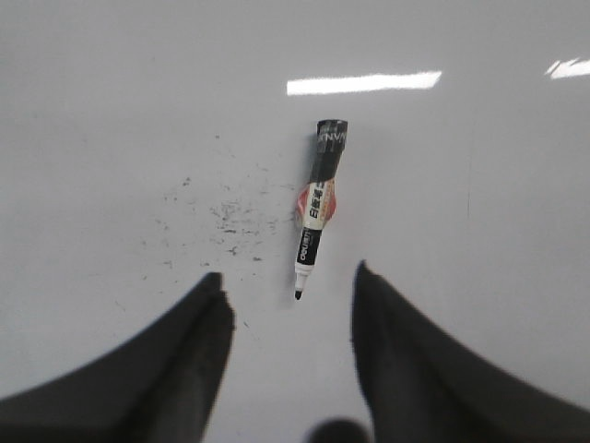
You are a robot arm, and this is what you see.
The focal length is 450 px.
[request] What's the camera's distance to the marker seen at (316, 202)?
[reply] 324 mm
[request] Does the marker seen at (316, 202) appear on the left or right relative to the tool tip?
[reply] Right
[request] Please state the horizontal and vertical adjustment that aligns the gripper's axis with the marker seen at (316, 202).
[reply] 18 mm right and 41 mm down
